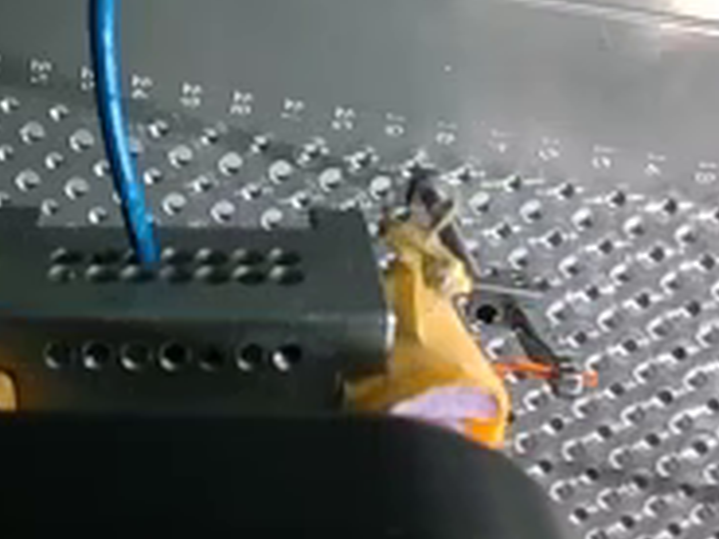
Q: Estimate how far pixel x=599, y=333 lies from the connector @ x=169, y=294 in the physical scene. Use millimetres. Number only.
A: 398
Q: Does the connector @ x=169, y=294 or pixel x=439, y=37 sit farther from the camera?
A: pixel x=439, y=37
Q: Tell me how far into the scene pixel x=232, y=494 sits, measured from the camera. Use millimetres. Number only.
A: 83
Q: farther from camera: pixel x=599, y=333 or pixel x=52, y=369?
A: pixel x=599, y=333
Q: Depth estimate for pixel x=658, y=95, please. Use millimetres. Number only.
A: 464
Q: Would you say pixel x=580, y=138 sits under 230mm away from the camera?
A: No.
